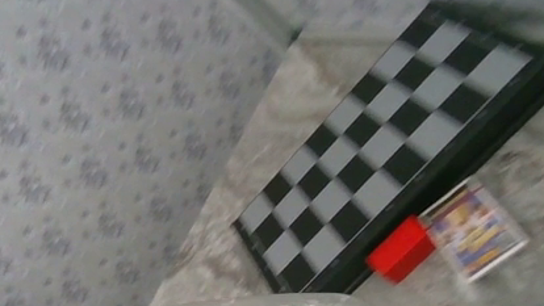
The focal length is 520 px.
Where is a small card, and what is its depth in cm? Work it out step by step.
Pixel: (472, 230)
Endpoints: (443, 254), (501, 207)
Size in the image = √((501 - 443)² + (254 - 207)²) = 75 px
True size ≈ 6.5 cm
Distance from the camera = focal length · true size / size in the image = 520 · 6.5 / 75 = 45.1 cm
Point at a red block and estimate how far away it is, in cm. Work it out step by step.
Pixel: (408, 246)
Endpoints: (380, 274), (425, 229)
Size in the image = √((425 - 380)² + (274 - 229)²) = 64 px
True size ≈ 6.0 cm
Distance from the camera = focal length · true size / size in the image = 520 · 6.0 / 64 = 48.8 cm
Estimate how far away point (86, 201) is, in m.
0.76
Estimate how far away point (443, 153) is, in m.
0.49
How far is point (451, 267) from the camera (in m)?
0.48
